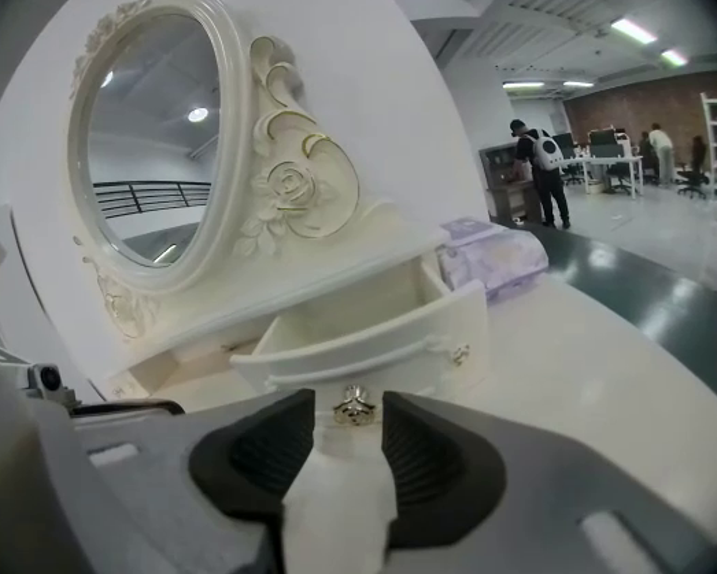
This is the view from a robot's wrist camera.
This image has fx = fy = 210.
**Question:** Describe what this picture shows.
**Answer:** A gripper reaches toward an ornate cream-white dressing table with an oval mirror and a drawer pulled out, while people stand near desks in a large room behind it.

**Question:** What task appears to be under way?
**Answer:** Opening or closing a drawer.

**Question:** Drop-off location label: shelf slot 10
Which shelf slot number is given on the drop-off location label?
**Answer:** The label gives shelf slot 10.

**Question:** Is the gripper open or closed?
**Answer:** The gripper is open.

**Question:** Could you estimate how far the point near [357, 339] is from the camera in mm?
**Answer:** 105

